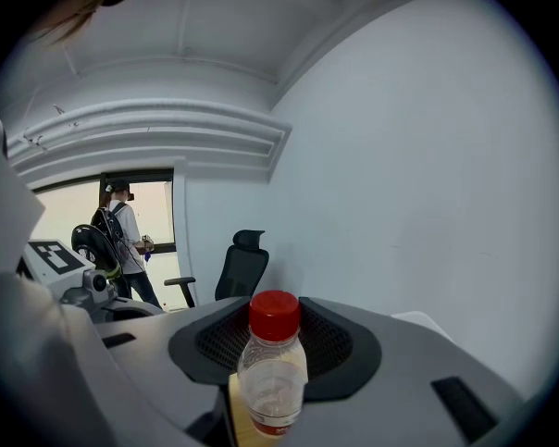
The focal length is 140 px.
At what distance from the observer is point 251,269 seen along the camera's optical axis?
97.1 cm

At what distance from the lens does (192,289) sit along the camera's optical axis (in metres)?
1.236

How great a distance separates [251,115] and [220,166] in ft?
1.979

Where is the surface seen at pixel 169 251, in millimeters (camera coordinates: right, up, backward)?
(-1236, -307, -1322)

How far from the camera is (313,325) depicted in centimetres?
8.1

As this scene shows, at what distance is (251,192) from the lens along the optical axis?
1.528 m

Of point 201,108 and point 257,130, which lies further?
point 257,130

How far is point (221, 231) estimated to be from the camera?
138.3cm

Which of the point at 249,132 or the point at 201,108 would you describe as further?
the point at 249,132

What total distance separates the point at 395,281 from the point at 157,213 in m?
2.111

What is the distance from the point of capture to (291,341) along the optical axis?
0.087 m

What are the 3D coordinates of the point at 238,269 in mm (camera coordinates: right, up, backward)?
(-327, -368, -1057)

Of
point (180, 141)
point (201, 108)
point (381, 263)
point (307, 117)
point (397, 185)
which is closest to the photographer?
point (397, 185)

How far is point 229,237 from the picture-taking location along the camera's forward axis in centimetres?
143.0

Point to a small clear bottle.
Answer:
[273,378]

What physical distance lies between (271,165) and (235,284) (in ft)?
4.205

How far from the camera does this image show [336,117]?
2.565 ft

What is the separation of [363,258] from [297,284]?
715 millimetres
